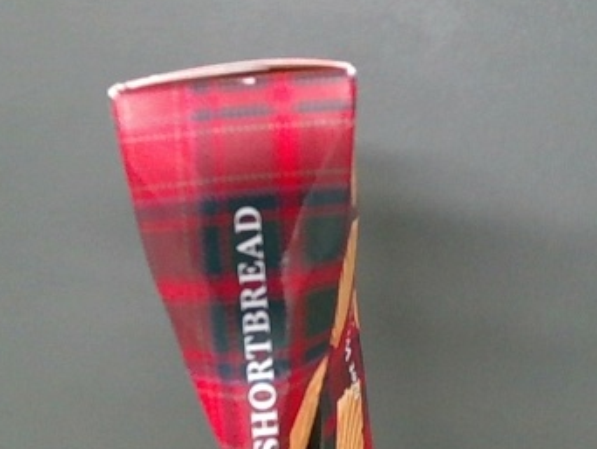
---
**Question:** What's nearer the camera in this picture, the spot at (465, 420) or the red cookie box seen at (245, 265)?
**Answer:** The red cookie box seen at (245, 265)

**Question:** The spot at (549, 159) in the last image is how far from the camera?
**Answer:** 0.356 metres

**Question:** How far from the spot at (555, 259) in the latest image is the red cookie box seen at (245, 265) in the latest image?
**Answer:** 0.298 metres

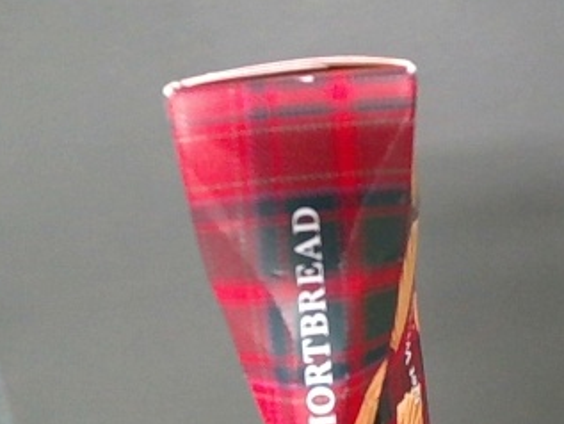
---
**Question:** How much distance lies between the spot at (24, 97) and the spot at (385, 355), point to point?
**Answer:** 0.529 metres

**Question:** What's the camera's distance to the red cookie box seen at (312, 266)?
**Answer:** 0.110 metres

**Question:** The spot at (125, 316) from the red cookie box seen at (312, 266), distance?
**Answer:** 0.525 metres

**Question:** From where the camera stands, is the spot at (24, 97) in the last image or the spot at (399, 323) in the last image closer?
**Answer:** The spot at (399, 323) in the last image

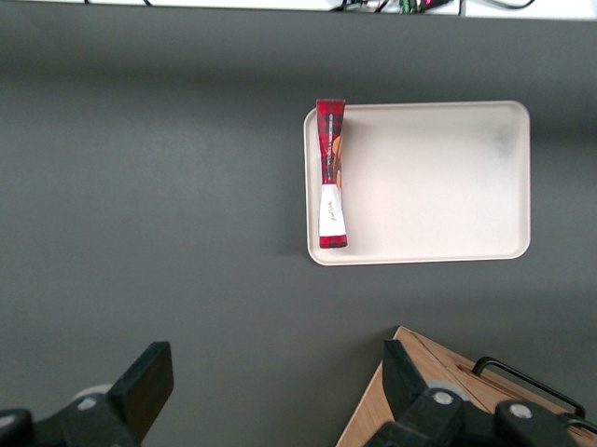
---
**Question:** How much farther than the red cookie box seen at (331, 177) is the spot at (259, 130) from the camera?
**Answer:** 0.103 metres

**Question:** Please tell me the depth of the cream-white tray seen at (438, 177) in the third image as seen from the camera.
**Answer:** 0.605 metres

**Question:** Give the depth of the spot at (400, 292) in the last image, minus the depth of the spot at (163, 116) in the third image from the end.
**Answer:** 0.510 metres

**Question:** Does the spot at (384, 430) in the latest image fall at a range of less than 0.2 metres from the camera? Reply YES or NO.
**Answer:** YES

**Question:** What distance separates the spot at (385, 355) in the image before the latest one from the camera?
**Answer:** 0.118 metres

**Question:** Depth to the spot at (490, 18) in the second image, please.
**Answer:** 0.492 metres

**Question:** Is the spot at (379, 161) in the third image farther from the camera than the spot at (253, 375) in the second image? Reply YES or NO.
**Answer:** YES

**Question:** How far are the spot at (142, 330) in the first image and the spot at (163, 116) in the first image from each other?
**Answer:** 0.312 metres

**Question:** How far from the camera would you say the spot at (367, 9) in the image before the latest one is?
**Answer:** 0.510 metres

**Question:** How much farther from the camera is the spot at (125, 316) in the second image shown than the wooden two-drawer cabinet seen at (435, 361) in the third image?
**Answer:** 0.142 metres

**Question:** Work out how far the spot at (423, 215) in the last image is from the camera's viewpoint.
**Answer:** 0.608 metres

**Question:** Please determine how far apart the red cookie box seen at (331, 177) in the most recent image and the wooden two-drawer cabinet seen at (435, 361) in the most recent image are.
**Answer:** 0.280 metres

